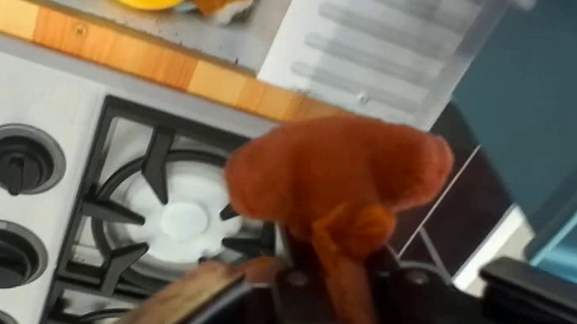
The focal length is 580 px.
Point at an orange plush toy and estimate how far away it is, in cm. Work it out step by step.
Pixel: (323, 177)
Edges: (226, 167), (388, 238)
Span in the image = √((388 − 226)² + (238 − 167)²) = 177 px
Physical span ≈ 4.6 cm
Depth = focal length × physical span ÷ span in the image = 580 × 4.6 ÷ 177 = 15.1 cm
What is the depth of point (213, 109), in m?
0.332
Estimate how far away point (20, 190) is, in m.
0.354
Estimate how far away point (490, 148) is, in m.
0.265
